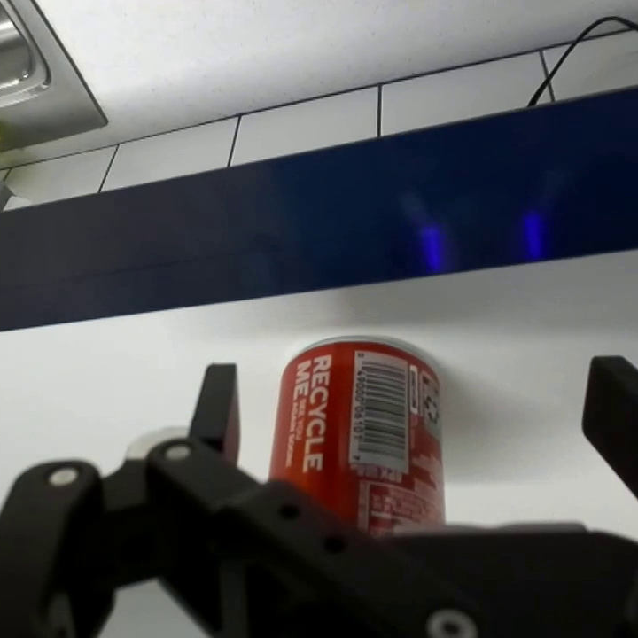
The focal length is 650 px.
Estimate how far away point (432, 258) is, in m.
0.195
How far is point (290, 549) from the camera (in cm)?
8.3
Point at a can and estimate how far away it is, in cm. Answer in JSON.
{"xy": [350, 424], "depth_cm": 19.9}
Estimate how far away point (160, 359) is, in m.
0.235
